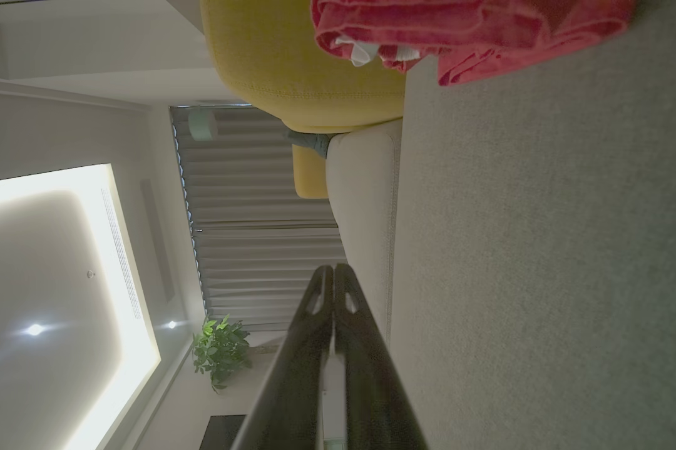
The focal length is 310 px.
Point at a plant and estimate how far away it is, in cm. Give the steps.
Location: (220, 357)
Endpoints: (195, 369), (244, 331)
Size in the image = √((244 - 195)² + (369 - 331)²) = 62 px
Physical size ≈ 71.9 cm
Depth = focal length · physical size / size in the image = 310 · 71.9 / 62 = 359.5 cm
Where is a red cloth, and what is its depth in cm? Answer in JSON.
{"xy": [490, 36], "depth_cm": 9.6}
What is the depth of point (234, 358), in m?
3.599
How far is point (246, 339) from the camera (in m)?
3.783
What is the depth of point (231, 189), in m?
3.807
